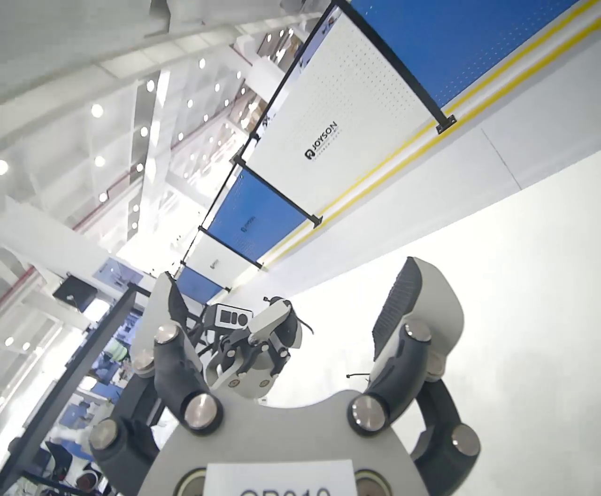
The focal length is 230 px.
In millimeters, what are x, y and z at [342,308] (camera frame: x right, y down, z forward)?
(111, 150, 513)

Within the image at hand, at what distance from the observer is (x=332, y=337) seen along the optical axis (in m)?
0.487

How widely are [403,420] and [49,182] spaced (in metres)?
3.356

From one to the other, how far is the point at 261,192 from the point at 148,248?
9.517ft

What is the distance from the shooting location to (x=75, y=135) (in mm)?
2171

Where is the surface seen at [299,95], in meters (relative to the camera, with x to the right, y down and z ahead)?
(0.036, -0.862, 1.300)

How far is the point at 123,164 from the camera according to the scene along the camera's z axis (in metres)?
2.961

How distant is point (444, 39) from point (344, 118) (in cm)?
59.0

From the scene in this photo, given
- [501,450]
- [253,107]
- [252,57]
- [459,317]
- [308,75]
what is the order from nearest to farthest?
[459,317]
[501,450]
[308,75]
[252,57]
[253,107]

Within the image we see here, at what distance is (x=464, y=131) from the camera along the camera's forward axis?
1.190m

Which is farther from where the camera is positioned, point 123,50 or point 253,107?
point 253,107

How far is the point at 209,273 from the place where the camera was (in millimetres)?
3003

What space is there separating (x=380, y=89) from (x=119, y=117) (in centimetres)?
287.5

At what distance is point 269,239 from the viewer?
226.5 cm

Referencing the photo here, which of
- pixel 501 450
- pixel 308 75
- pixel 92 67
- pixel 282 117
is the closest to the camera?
pixel 501 450

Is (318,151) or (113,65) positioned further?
(113,65)

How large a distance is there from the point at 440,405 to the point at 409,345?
24 millimetres

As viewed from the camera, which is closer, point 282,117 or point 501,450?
point 501,450

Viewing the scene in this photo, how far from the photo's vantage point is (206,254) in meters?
2.734

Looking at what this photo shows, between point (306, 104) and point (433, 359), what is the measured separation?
151.8 cm

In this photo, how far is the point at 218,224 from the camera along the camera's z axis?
2.321 metres

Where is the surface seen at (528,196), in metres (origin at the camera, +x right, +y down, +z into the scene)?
(0.331, -0.065, 0.293)

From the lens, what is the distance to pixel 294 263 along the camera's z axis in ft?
7.351
